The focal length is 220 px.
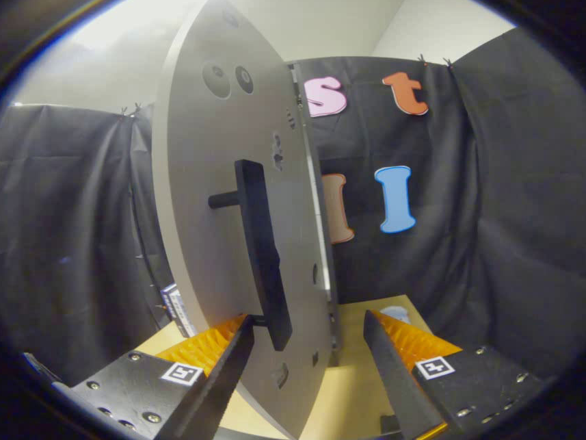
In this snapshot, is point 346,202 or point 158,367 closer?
point 158,367

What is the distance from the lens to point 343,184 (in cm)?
90.9

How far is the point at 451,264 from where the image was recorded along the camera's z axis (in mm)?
905

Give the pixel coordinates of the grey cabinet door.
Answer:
(201, 157)

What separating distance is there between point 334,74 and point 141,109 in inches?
43.72

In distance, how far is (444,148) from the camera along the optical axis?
32.40 inches

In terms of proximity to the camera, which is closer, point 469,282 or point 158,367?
point 158,367

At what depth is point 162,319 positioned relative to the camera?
105.1cm

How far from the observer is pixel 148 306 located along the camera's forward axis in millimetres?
1038

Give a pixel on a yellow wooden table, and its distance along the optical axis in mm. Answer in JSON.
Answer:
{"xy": [354, 378], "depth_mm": 456}

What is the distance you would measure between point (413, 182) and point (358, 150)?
11.49 inches

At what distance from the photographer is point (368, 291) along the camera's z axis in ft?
3.182

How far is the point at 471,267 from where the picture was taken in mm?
889

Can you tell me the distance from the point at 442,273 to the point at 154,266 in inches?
59.56

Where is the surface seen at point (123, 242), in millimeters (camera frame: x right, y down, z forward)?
(-940, 127, 973)

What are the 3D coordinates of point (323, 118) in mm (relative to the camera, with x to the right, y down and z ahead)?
(123, -504, 873)

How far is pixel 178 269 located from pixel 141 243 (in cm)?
118.3

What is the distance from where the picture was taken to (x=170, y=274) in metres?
1.037

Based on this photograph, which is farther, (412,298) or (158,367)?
(412,298)
